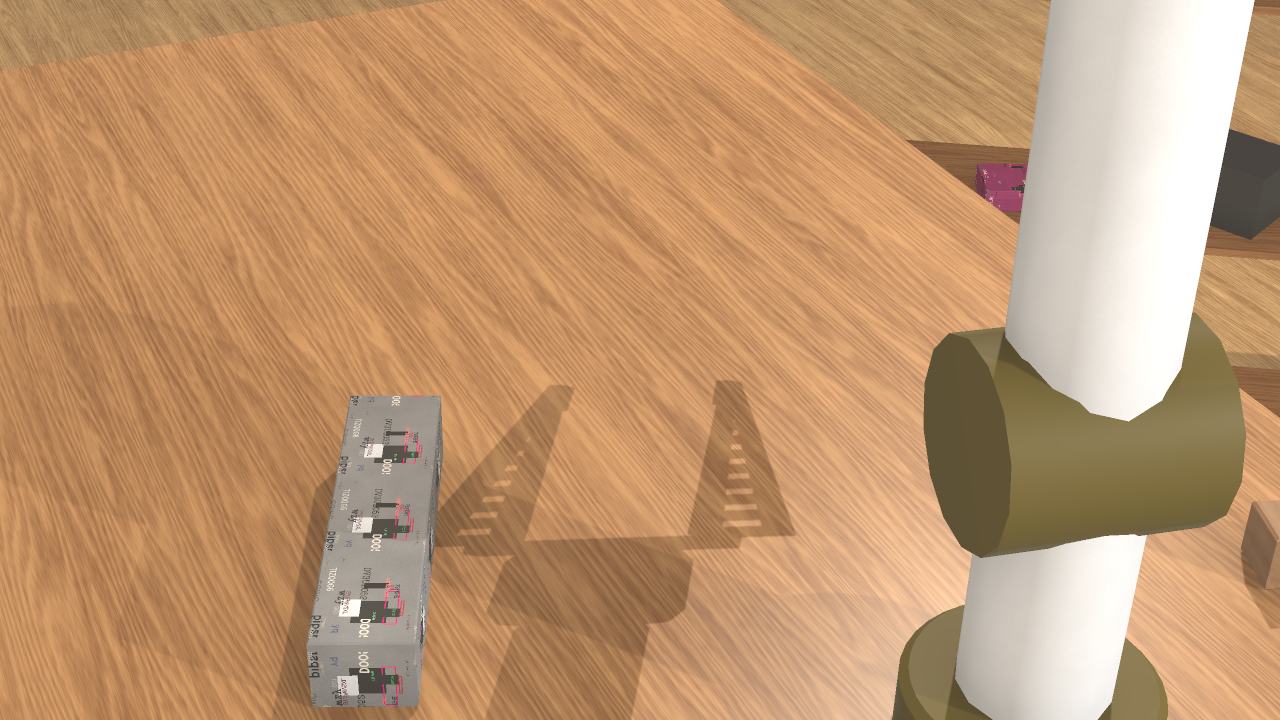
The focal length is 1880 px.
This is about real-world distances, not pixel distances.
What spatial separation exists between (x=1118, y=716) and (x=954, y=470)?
0.137m

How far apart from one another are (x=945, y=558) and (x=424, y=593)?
0.834 ft

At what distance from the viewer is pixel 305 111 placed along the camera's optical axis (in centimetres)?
132.3

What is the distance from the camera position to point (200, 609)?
87.2 cm

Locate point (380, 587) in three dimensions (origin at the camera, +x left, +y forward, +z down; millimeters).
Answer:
(114, 831, 100)

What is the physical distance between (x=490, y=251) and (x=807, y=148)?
257 millimetres

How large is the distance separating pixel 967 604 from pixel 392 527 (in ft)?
0.877

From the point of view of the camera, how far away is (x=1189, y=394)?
2.263ft

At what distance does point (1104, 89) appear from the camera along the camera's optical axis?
2.035 feet

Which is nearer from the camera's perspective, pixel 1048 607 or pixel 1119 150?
pixel 1119 150

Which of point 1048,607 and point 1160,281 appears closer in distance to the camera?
point 1160,281

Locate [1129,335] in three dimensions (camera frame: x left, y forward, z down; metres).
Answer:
(-0.173, 0.664, -0.009)

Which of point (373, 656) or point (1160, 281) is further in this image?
point (373, 656)

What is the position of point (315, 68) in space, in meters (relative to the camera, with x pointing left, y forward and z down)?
(0.239, 1.385, -0.214)

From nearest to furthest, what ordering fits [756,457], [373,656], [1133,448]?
[1133,448]
[373,656]
[756,457]

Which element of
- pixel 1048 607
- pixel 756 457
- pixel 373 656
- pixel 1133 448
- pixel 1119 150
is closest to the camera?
pixel 1119 150

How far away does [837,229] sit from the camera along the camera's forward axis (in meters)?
1.194

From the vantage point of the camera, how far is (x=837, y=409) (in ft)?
3.356

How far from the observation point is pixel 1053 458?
677 millimetres

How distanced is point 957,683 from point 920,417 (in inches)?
9.92

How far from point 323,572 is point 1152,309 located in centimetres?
38.4

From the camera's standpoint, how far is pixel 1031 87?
11.246 feet

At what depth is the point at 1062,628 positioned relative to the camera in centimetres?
73.6
